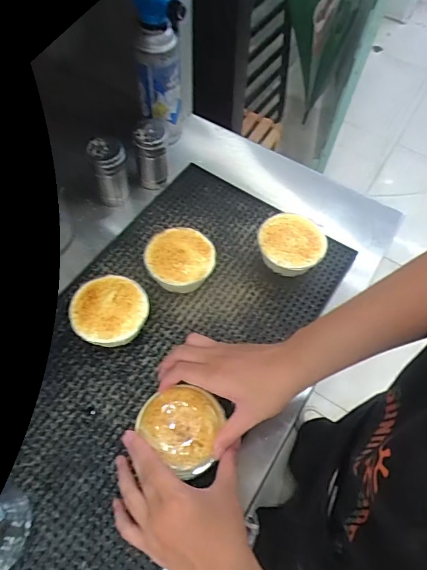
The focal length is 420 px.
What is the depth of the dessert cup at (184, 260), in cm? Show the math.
Edge pixels: (143, 259), (216, 259)
Actual size: about 9.7 cm
Size in pixels = 216 - 143 = 73 px
Distance = focal length * actual size / size in pixels = 420 * 9.7 / 73 = 55.8 cm
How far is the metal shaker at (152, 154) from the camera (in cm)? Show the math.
Edge pixels: (147, 119), (154, 190)
Actual size: about 10.6 cm
Size in pixels = sqrt((154 - 147)^2 + (190 - 119)^2) = 71 px
Distance = focal length * actual size / size in pixels = 420 * 10.6 / 71 = 62.7 cm
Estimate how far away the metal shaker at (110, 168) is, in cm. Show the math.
Edge pixels: (101, 138), (121, 205)
Actual size: about 10.2 cm
Size in pixels = sqrt((121 - 101)^2 + (205 - 138)^2) = 70 px
Distance = focal length * actual size / size in pixels = 420 * 10.2 / 70 = 61.2 cm
